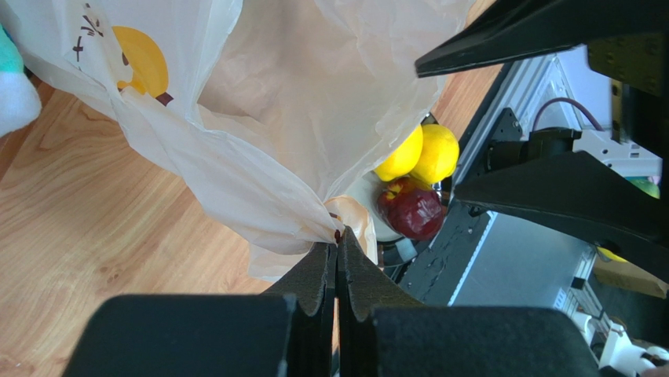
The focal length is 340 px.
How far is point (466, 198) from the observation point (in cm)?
20.0

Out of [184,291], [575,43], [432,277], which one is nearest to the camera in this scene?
[575,43]

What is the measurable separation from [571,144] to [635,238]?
1.234 feet

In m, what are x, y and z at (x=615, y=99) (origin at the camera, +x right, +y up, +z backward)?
(0.138, 0.046, -0.168)

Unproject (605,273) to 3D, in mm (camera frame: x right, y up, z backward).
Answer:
(2211, -685, -2798)

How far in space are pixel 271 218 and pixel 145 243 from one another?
225 mm

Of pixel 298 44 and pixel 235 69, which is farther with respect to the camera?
pixel 298 44

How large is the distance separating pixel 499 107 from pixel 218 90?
1.588ft

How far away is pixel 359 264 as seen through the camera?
0.100 meters

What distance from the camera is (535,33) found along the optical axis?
0.123 m

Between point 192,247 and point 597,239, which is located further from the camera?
point 192,247

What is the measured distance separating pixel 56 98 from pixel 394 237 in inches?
15.02

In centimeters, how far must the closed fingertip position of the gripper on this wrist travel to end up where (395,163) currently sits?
26.0

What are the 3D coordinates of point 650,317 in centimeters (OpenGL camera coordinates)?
(302.2, -122.7, -327.2)

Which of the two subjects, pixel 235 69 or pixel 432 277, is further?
pixel 432 277

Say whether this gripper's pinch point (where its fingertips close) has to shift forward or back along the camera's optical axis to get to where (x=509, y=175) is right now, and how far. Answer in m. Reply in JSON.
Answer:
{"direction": "forward", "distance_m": 0.049}

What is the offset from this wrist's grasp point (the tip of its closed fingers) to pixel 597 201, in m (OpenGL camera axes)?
(0.123, 0.014, -0.009)

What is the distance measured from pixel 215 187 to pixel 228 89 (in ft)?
0.736

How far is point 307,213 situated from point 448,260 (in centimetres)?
46.3

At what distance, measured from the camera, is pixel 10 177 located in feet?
0.831

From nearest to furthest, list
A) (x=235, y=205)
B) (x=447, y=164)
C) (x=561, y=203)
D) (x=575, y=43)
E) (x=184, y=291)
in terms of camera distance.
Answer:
(x=575, y=43) < (x=235, y=205) < (x=561, y=203) < (x=184, y=291) < (x=447, y=164)

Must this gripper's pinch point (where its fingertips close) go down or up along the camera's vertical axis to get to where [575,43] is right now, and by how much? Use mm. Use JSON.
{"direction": "up", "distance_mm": 70}

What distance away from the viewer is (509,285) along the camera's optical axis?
65.1 cm

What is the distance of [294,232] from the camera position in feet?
0.454

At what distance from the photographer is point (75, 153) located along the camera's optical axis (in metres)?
0.274

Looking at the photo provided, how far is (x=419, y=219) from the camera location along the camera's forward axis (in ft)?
1.315

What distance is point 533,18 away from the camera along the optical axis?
0.121 m
